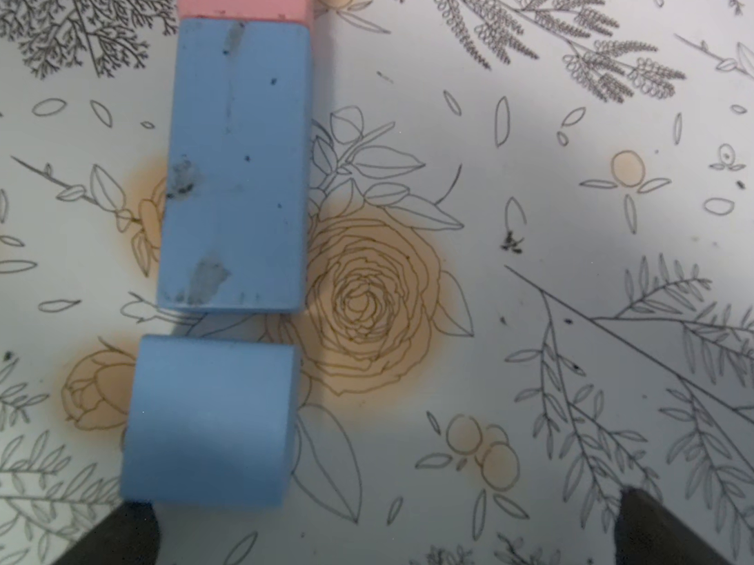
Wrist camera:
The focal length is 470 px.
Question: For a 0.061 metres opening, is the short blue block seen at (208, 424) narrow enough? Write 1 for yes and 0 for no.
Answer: 1

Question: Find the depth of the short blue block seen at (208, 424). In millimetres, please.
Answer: 92

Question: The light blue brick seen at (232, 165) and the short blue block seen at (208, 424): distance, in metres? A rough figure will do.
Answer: 0.05

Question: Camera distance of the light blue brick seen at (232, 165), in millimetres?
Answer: 102

